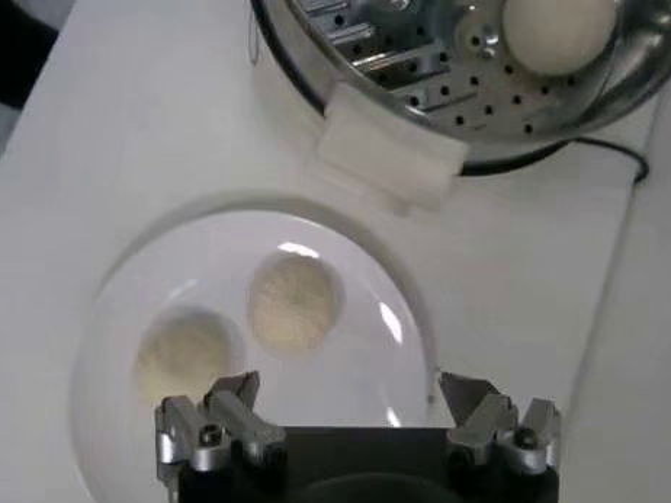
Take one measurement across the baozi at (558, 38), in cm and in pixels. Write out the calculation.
Real size ≈ 6.6 cm
Edges: (506, 38), (609, 38)
Size in the image = 609 − 506 = 103 px
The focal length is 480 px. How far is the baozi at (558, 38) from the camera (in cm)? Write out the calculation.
Depth = focal length × real size ÷ size in the image = 480 × 6.6 ÷ 103 = 30.8 cm
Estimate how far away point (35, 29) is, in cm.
87.4
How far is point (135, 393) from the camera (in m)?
0.418
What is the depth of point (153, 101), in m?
0.443
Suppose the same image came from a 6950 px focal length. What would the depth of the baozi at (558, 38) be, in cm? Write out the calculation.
Depth = focal length × real size ÷ size in the image = 6950 × 6.6 ÷ 103 = 445.3 cm
